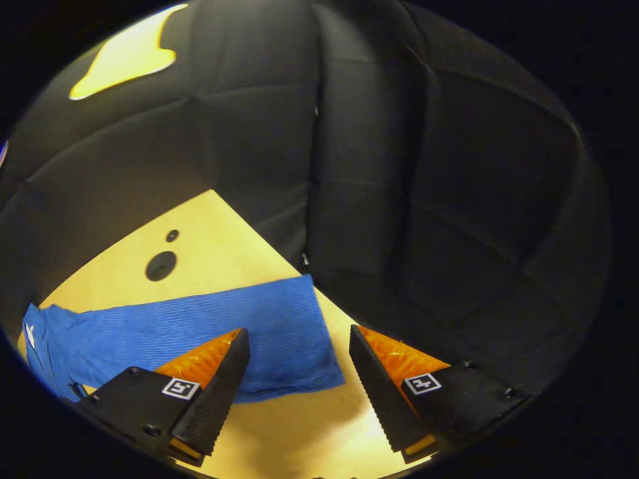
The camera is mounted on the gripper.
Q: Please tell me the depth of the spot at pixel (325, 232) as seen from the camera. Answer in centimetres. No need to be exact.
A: Maybe 64 centimetres.
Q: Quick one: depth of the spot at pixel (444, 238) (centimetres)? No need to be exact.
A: Somewhere near 42 centimetres.
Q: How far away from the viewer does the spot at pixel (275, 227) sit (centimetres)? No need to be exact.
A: I'd estimate 61 centimetres.
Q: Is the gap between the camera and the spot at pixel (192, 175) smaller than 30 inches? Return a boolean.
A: true
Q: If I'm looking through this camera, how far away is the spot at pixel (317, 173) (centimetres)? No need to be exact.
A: Roughly 53 centimetres from the viewpoint.
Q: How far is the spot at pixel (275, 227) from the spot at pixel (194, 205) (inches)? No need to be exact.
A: Just about 11 inches.
